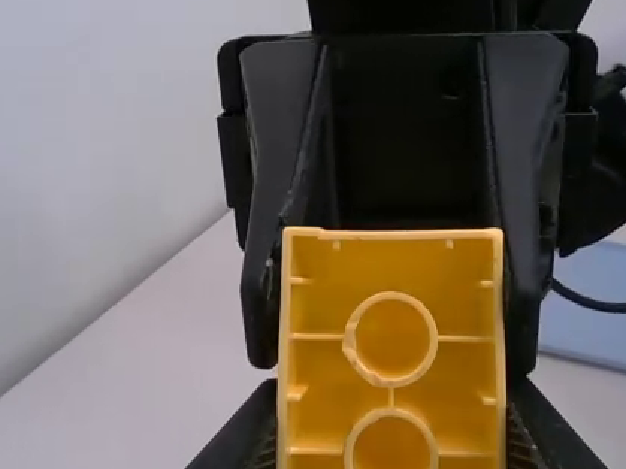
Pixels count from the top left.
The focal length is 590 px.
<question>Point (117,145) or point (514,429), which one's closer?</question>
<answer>point (514,429)</answer>
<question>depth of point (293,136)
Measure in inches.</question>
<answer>4.4</answer>
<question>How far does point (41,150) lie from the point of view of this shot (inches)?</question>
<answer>20.5</answer>
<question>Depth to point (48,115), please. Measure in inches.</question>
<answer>20.4</answer>
